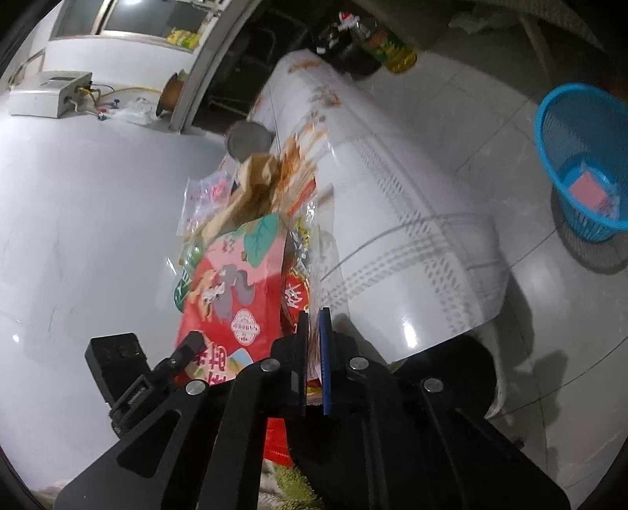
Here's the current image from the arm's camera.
If you stretched a string from the spot at column 132, row 115 straight to the crumpled brown paper bag at pixel column 251, row 184, how long would it be?
(a) 45.5 inches
(b) 22.0 inches
(c) 10.7 inches
(d) 94.1 inches
-> a
Would the spot at column 379, row 265 be more than 3 inches from the camera in this shot?
(a) Yes
(b) No
-> a
Is it the crumpled brown paper bag at pixel column 251, row 184 or the spot at column 444, row 190 that's closer to the camera?
(a) the spot at column 444, row 190
(b) the crumpled brown paper bag at pixel column 251, row 184
-> a
The spot at column 272, row 402 is how far from the camera?
(a) 5.8 inches
(b) 2.7 inches
-> b
From where the camera stands, is the spot at column 132, row 115 or the spot at column 491, row 344 closer?
(a) the spot at column 491, row 344
(b) the spot at column 132, row 115
-> a
